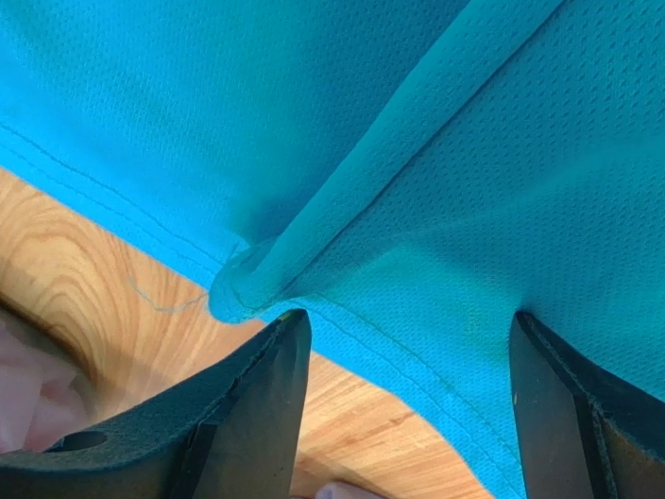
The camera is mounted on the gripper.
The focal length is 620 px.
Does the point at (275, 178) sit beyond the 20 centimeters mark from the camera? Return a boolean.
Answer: False
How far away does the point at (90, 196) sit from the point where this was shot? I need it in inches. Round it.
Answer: Its depth is about 8 inches.
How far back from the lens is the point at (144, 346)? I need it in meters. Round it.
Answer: It's roughly 0.27 meters from the lens.
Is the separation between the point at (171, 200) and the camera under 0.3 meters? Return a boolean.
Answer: True
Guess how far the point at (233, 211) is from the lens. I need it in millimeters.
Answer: 167 millimeters.
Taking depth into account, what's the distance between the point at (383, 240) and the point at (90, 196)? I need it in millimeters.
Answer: About 97 millimeters.
